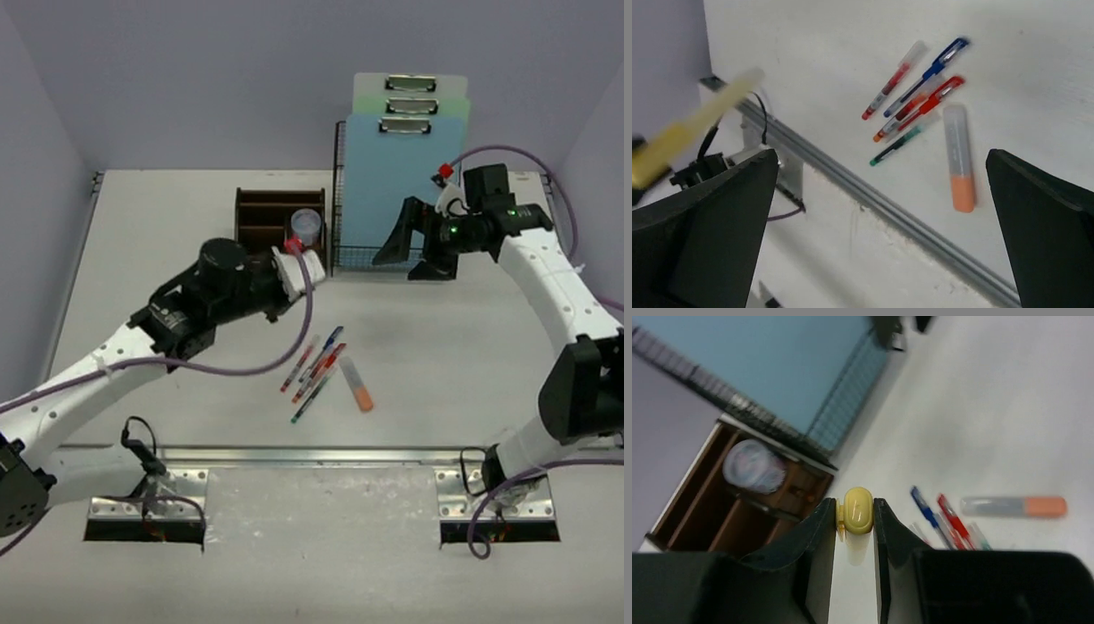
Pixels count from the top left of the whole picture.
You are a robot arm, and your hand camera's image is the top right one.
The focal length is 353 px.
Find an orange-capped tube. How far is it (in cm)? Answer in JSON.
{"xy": [957, 168], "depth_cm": 37.9}
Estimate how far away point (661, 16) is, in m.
0.697
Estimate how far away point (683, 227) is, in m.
0.080
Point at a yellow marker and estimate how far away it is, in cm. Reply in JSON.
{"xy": [684, 127], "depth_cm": 22.9}
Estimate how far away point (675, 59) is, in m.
0.752
